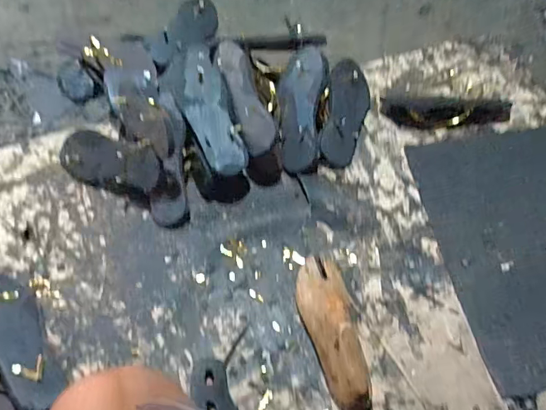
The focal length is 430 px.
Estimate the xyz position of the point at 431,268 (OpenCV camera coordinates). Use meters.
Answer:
(0.256, 0.103, 0.699)

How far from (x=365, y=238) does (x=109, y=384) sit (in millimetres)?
468

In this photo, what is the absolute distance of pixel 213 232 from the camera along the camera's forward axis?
0.727 meters

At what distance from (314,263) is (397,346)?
17.3 centimetres

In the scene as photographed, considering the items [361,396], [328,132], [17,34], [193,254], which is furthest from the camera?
[17,34]

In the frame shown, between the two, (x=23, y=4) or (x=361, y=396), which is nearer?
(x=361, y=396)

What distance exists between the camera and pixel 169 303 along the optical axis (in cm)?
66.9

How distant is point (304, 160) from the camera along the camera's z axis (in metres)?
0.772

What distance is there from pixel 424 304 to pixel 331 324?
0.579ft

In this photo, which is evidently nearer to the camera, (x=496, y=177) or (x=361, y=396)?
(x=361, y=396)

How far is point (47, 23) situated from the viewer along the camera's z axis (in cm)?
104.1

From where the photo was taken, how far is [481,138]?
32.47 inches

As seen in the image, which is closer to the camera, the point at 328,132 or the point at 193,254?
the point at 193,254

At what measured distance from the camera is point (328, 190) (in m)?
0.771

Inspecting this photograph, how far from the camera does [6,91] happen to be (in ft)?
3.010

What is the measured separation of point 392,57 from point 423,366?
2.139 ft

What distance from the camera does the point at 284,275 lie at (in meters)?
0.699

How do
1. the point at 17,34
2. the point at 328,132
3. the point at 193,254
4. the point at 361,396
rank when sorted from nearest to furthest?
the point at 361,396, the point at 193,254, the point at 328,132, the point at 17,34

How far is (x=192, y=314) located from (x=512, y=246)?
52.8 centimetres

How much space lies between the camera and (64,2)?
3.574 ft

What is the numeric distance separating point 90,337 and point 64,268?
0.439ft

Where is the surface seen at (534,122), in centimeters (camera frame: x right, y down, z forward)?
(50.1, -15.8, 83.3)

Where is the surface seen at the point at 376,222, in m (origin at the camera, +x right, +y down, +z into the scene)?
(0.177, 0.030, 0.737)
